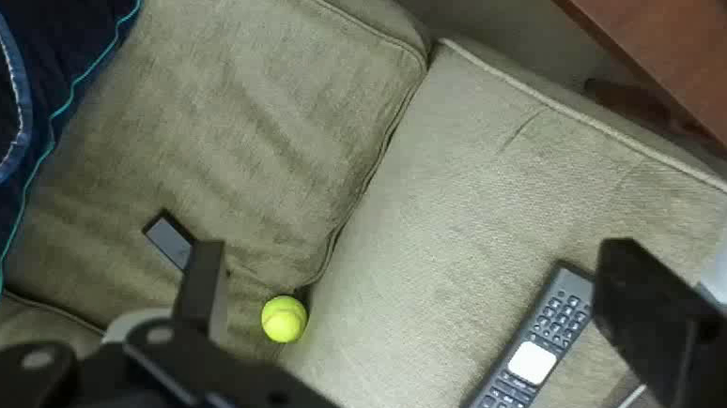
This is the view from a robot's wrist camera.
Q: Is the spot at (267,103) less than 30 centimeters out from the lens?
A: No.
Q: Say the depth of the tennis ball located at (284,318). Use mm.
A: ~611 millimeters.
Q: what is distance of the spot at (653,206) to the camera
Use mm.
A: ~513 millimeters.
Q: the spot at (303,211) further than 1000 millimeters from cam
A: No.
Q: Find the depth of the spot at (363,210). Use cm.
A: ~59.2 centimeters.
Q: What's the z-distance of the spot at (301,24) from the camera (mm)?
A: ~569 millimeters.
